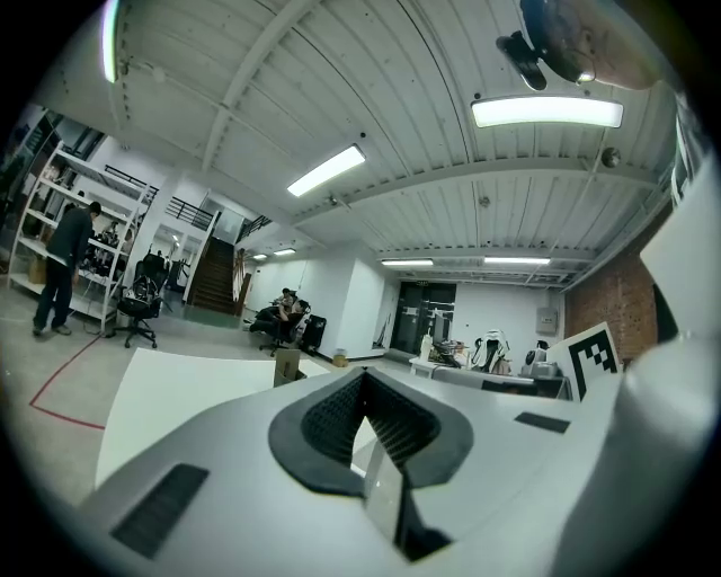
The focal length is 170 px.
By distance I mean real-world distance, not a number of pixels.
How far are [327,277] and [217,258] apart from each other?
321.6 cm

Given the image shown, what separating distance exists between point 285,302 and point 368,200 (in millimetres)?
3149

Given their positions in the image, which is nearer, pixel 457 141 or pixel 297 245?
pixel 457 141

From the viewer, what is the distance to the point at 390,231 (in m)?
3.296

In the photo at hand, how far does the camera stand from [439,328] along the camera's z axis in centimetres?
199.5

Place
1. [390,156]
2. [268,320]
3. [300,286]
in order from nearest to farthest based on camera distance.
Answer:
[390,156]
[268,320]
[300,286]

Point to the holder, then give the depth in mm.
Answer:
(288,367), 458 mm

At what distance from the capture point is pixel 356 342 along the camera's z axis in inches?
154.94

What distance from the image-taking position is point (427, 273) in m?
4.876

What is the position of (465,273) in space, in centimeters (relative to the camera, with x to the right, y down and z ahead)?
(289.7, -34.5, 430.5)

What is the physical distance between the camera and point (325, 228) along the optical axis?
3.662 metres

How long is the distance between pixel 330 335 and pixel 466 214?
11.252 feet

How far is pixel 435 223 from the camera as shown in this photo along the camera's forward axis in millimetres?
2717

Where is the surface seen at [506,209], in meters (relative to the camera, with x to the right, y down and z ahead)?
(2.063, -1.095, 1.873)

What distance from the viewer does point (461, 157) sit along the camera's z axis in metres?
1.429

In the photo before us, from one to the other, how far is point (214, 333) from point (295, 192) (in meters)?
2.804

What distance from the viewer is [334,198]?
7.073 feet

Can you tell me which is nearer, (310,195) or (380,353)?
(310,195)
